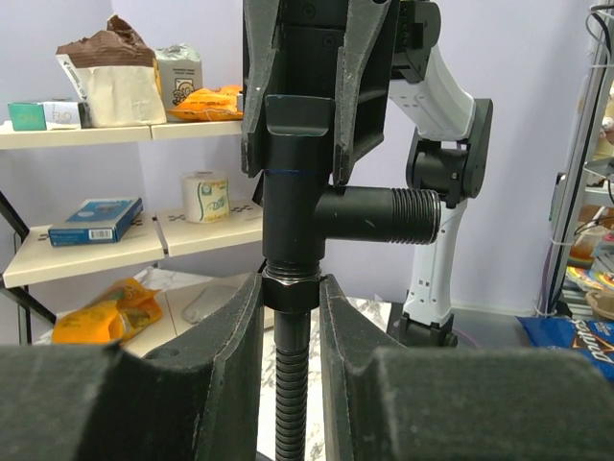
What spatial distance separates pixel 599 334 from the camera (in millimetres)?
715

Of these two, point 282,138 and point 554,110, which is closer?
point 282,138

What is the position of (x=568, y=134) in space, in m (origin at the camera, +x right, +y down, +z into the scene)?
(0.499, -0.193, 0.716)

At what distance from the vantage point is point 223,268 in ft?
3.431

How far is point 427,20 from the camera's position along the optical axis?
283mm

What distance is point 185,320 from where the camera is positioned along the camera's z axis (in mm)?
799

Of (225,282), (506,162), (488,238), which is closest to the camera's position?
(506,162)

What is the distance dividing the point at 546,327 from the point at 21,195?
1.084 m

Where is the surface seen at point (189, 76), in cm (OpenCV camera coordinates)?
(-22.4, -29.5, 69.5)

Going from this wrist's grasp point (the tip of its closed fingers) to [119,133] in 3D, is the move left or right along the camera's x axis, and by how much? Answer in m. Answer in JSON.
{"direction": "left", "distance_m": 0.279}

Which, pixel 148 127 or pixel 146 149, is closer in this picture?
pixel 148 127

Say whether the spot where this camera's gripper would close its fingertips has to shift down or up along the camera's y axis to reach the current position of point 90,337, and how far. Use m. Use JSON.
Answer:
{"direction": "down", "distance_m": 0.170}

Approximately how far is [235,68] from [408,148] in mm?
429

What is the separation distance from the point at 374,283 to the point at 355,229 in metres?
0.857

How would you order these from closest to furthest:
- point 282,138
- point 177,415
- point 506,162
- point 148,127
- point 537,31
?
point 177,415
point 282,138
point 148,127
point 537,31
point 506,162

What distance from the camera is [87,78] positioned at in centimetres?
54.4

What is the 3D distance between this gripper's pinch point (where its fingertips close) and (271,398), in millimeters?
548

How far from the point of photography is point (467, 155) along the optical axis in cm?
47.8

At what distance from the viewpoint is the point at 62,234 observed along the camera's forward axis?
0.658 metres

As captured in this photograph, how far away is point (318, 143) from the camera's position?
0.125m

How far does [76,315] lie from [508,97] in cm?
93.2

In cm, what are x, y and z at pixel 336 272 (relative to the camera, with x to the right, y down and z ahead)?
(7.0, 9.7, 98.7)

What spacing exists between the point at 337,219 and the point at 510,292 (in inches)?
34.10

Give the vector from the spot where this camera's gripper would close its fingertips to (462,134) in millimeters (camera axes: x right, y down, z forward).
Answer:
(195, -142, 312)

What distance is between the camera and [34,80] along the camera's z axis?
0.736 metres

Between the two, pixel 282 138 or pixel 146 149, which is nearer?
pixel 282 138

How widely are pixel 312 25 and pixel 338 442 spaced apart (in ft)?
0.574
